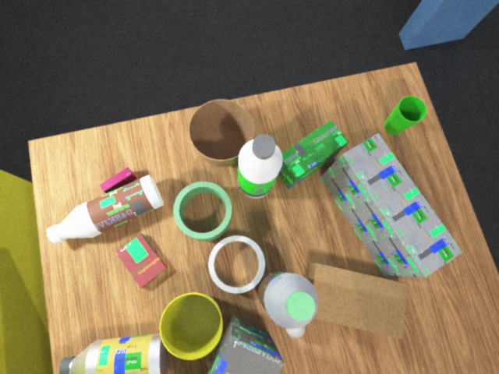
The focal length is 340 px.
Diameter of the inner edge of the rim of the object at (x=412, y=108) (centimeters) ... 4.6
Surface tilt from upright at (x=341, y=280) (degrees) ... 90
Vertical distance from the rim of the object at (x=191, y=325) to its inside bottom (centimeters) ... 6.8
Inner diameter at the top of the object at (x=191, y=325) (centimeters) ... 8.7
